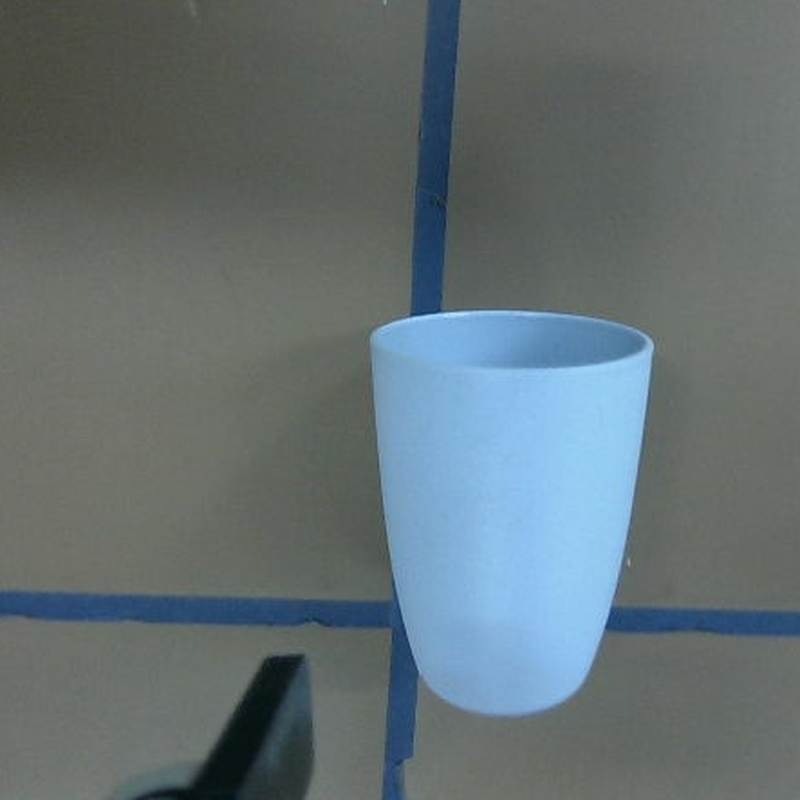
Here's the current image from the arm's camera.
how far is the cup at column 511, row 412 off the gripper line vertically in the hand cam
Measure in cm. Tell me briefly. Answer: 4.2 cm up in the tool frame.
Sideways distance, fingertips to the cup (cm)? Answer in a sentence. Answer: It comes to 0.9 cm to the left.
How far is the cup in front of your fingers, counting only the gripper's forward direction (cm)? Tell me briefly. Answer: 5.1 cm along the approach axis.
